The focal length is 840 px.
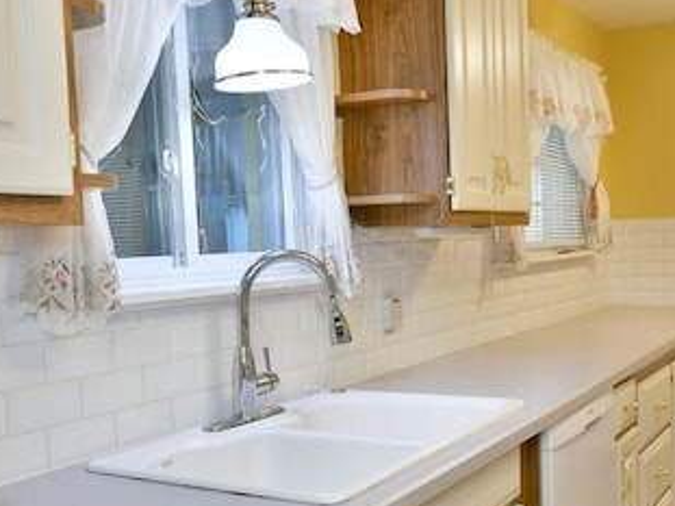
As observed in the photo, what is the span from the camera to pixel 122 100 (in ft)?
5.36

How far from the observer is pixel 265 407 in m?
1.94

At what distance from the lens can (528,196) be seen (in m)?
2.71

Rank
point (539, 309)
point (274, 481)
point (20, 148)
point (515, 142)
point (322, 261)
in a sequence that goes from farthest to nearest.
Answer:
1. point (539, 309)
2. point (515, 142)
3. point (322, 261)
4. point (274, 481)
5. point (20, 148)

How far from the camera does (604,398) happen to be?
7.21 feet

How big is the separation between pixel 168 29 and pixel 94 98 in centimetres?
25

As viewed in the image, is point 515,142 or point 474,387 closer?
point 474,387

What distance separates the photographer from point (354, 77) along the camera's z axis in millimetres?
2379

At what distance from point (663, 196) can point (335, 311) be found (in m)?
3.06

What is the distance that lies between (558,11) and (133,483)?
3.20m

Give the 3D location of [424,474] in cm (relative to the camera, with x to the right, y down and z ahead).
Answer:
(15, 37, 137)

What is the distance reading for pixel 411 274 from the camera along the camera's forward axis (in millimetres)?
2611

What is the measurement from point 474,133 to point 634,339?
112 centimetres

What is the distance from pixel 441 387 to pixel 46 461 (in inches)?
39.7

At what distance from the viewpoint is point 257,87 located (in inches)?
71.9

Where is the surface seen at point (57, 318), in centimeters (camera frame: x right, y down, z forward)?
(-46, 11, 146)

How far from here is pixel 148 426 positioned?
1.71 metres

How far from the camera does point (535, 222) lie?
12.1 ft

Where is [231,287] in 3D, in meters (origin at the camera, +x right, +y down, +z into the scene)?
(-0.23, 0.08, 1.89)

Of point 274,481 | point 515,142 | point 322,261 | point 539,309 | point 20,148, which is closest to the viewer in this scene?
point 20,148

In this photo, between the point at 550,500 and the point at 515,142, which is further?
the point at 515,142

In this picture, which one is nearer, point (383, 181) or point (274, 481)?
point (274, 481)

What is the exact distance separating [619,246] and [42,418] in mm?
3597
